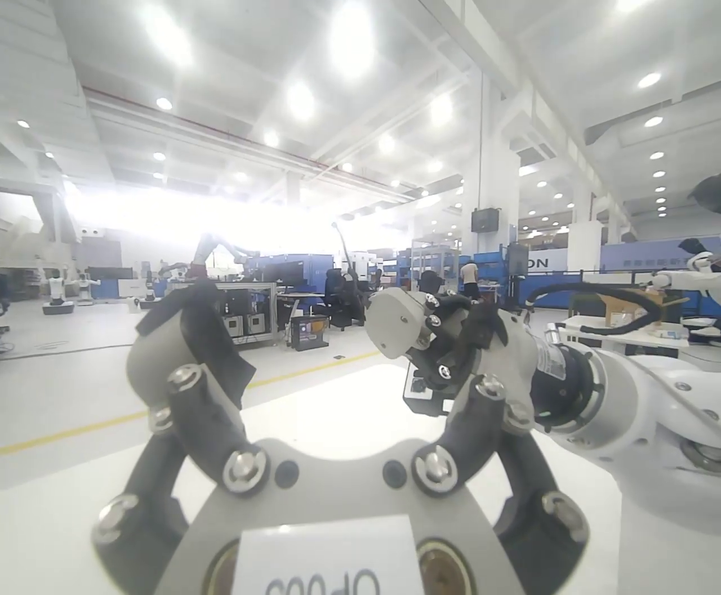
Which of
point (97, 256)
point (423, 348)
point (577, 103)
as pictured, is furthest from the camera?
point (97, 256)

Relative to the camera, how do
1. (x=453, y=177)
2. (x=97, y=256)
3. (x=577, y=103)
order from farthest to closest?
(x=453, y=177) → (x=97, y=256) → (x=577, y=103)

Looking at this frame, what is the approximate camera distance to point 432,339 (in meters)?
0.178

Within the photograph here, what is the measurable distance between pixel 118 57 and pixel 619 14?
29.184 ft

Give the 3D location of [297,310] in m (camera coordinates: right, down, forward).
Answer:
(-0.759, 0.223, 3.827)

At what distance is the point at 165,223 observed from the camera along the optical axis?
6.910 m

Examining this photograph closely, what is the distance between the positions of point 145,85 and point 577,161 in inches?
405.12

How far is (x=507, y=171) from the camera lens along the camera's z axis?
21.082ft

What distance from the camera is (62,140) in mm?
5474

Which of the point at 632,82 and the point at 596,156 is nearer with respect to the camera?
the point at 632,82

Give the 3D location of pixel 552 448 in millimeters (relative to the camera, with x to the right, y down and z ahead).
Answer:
(364, 270, 444)

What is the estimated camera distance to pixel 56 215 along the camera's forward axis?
5633 mm

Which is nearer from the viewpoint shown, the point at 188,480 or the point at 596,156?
the point at 188,480

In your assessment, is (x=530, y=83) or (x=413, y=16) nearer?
(x=413, y=16)

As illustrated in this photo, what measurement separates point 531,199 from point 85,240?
460.00 inches

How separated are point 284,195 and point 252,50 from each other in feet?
10.932

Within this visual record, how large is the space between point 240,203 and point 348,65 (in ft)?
14.518

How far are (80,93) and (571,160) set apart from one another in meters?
10.944

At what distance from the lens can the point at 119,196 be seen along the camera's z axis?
658.9 cm

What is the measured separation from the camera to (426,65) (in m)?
5.595

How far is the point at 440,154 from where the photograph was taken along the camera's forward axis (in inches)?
294.03

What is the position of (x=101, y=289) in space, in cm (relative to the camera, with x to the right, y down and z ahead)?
(-597.9, -15.2, 612.6)

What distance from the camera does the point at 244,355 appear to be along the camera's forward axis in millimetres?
3176
